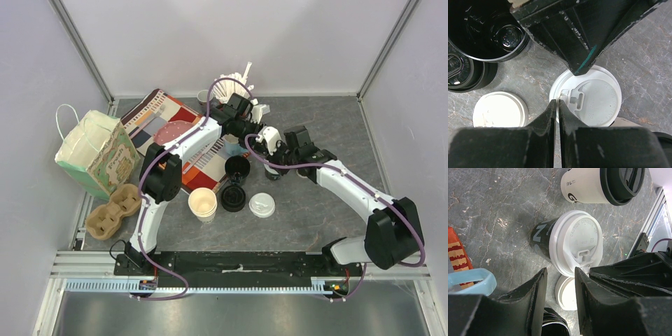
Could you check if the loose white lid at pixel (x=500, y=110) is closer to the camera than 4 in?
no
Could you check if the glossy black mug at pixel (x=486, y=31) is closer to the camera than 6 in?
no
Could you check if point (x=546, y=25) is closer to the camera than 5 in?
yes
Could you check if point (x=643, y=73) is closer to the camera than 5 in?
no
Could you check if point (x=562, y=71) is closer to the camera than 6 in?
no
Could you check if point (x=520, y=8) is closer to the camera than 1.6 in?
no
what depth is point (x=499, y=111) at
Tell me briefly.
Approximately 9 in.
